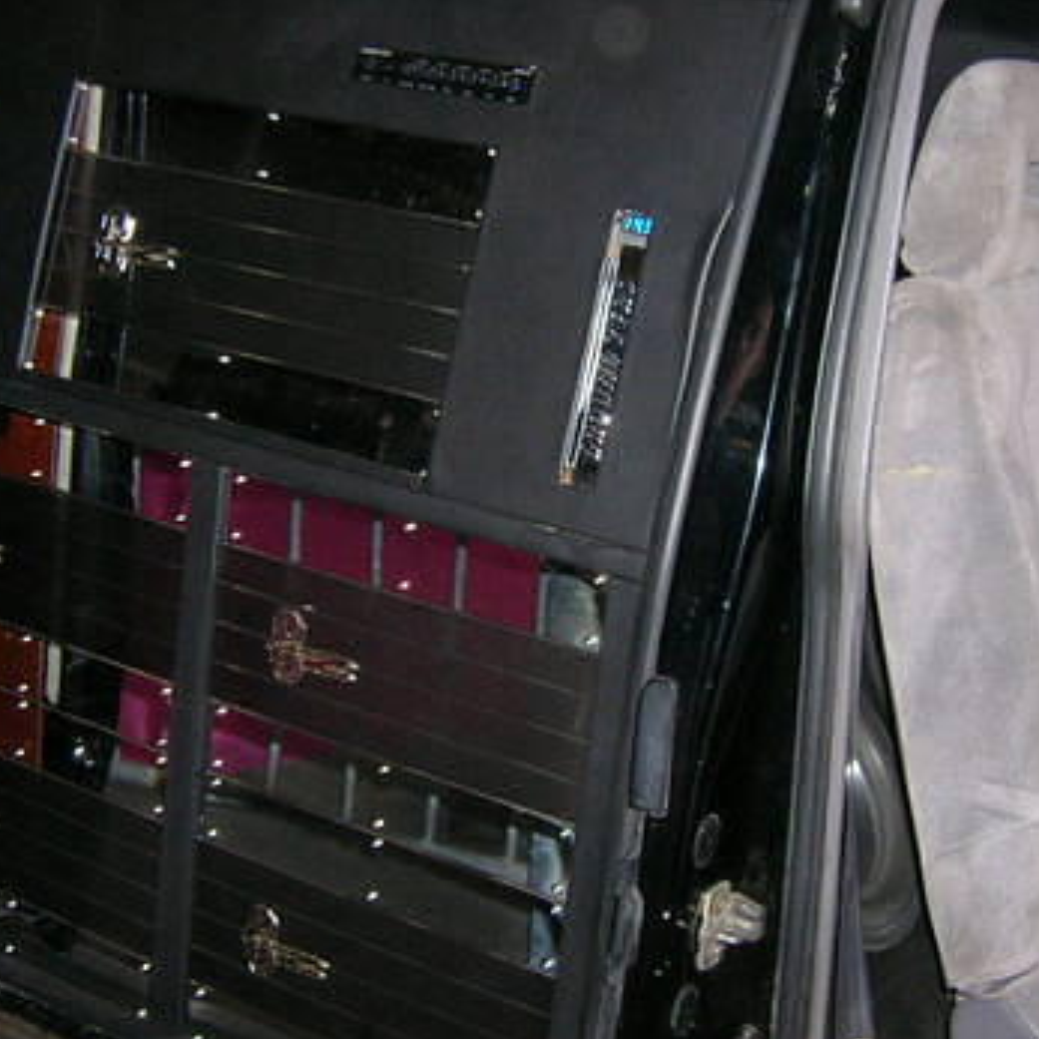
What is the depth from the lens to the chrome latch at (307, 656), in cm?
177.5
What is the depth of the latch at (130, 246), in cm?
182.6
